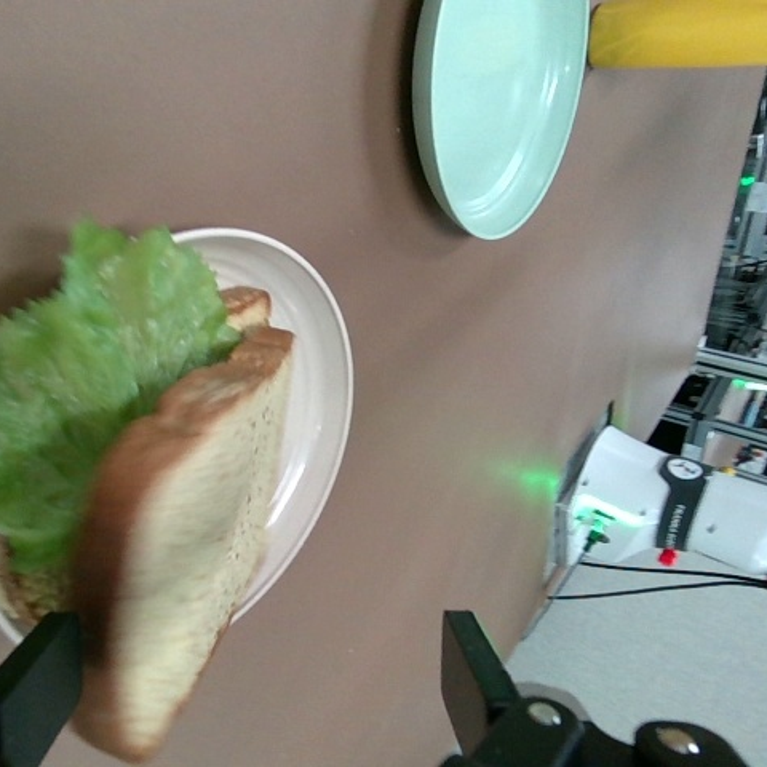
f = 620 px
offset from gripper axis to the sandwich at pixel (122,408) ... 2 inches to the left and 2 inches up
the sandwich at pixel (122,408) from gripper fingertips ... 3 inches
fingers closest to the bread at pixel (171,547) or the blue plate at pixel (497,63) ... the bread
